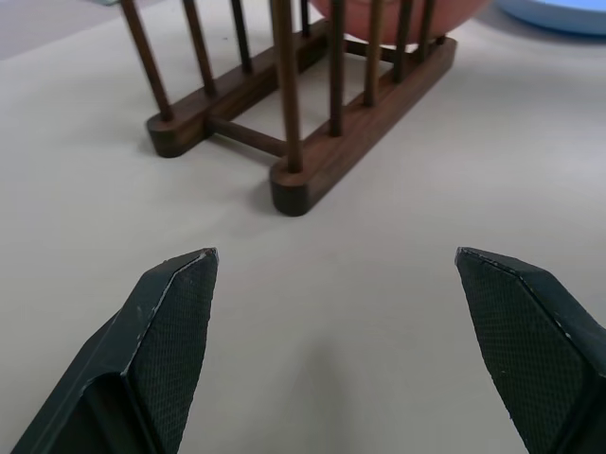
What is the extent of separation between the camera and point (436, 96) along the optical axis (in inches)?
10.58

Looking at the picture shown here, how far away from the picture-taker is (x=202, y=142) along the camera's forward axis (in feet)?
0.802

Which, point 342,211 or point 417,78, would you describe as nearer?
point 342,211

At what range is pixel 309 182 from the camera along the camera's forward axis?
185 millimetres

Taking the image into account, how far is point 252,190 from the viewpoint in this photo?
8.18 inches

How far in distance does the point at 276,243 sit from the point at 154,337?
11.6cm

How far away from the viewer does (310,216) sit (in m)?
0.192

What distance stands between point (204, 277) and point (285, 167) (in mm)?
106

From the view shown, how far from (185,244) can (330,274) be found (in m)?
0.073

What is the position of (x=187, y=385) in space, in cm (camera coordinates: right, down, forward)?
(-2.4, 3.3, 7.7)

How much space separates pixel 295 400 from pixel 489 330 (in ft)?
0.219

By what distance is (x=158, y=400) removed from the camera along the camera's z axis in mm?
65

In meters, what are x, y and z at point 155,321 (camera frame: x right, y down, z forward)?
(-0.026, 0.016, 0.066)

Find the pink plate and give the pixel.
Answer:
[394, 10]

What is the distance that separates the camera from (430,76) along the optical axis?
0.879 feet

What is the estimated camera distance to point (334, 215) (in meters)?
0.192

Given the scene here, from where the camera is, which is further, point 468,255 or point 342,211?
point 342,211

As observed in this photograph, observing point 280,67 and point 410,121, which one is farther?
point 410,121
